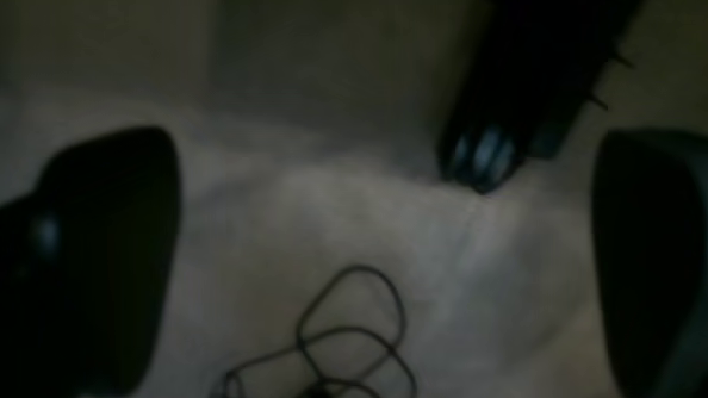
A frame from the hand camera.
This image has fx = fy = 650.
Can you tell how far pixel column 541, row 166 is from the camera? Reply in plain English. The distance between the lens and pixel column 541, row 166 is 786 mm.
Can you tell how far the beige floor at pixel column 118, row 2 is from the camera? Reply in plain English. The distance between the lens and the beige floor at pixel column 118, row 2 is 667 mm.
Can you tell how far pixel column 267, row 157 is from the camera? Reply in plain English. The distance between the lens and pixel column 267, row 157 is 778 mm.
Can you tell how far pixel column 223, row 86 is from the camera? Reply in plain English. The distance between the lens and pixel column 223, row 86 is 722 mm.
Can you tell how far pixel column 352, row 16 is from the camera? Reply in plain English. The distance between the lens and pixel column 352, row 16 is 672 mm.
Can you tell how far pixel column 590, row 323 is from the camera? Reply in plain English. The distance between the lens and pixel column 590, row 323 is 954 mm.
